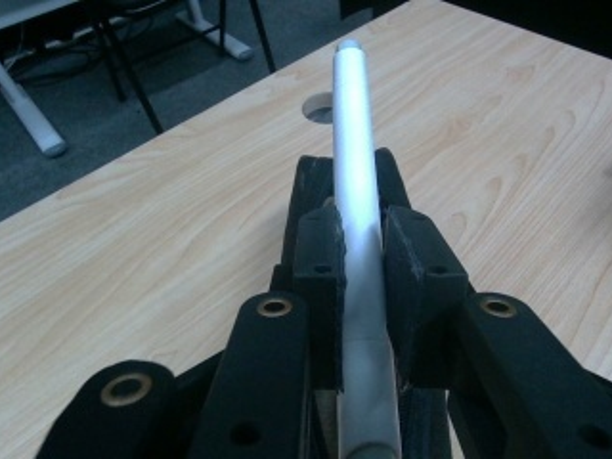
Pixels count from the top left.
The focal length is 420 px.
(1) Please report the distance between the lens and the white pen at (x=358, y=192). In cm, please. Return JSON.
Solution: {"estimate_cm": 12.0}
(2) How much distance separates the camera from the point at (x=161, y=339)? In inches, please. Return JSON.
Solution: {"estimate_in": 10.3}
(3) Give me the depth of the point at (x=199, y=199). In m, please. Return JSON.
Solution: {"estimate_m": 0.333}
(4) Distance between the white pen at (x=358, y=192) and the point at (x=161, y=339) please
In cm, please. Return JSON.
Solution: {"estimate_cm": 19.2}
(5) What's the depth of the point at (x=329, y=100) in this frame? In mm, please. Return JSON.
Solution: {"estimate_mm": 416}
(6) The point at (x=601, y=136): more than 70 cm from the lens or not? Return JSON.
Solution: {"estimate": false}
